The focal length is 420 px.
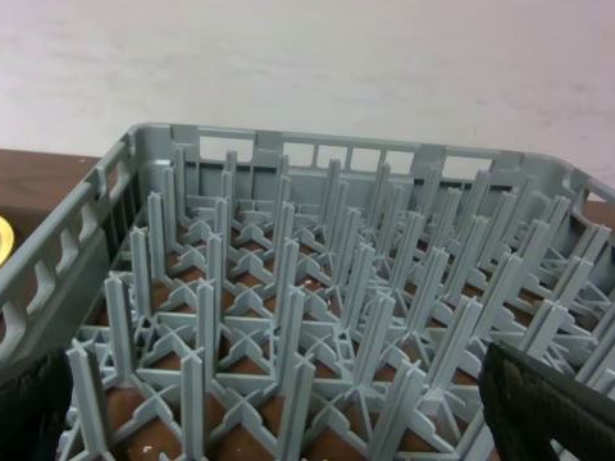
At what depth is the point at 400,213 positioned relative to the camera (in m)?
0.477

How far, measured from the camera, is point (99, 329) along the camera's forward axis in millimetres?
285

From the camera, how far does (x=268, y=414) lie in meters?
0.261

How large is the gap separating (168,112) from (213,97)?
0.066m

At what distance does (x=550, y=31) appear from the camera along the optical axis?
1.765 ft

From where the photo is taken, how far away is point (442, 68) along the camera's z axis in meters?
0.549

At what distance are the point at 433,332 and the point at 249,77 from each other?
1.262 feet

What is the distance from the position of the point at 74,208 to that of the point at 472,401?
1.001ft

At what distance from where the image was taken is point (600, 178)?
0.642m

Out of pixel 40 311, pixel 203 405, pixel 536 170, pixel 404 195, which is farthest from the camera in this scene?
pixel 536 170

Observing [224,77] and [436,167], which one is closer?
[436,167]

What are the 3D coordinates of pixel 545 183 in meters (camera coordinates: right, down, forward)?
(0.273, -0.054, 0.505)

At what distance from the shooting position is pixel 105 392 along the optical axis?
0.253 m

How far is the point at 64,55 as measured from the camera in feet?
1.668

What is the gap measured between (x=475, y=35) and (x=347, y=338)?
426 mm

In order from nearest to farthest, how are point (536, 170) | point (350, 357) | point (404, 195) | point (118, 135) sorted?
1. point (350, 357)
2. point (404, 195)
3. point (536, 170)
4. point (118, 135)

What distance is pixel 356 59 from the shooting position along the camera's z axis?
1.758 feet

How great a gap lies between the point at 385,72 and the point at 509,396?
521 mm

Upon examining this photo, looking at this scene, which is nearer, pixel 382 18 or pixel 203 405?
pixel 203 405

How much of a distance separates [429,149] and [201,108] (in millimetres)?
300

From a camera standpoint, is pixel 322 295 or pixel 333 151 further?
pixel 333 151

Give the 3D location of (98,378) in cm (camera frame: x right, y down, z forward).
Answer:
(-11.3, 8.0, 21.4)

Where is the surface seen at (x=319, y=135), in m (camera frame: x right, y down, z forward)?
(0.012, -0.105, 0.461)
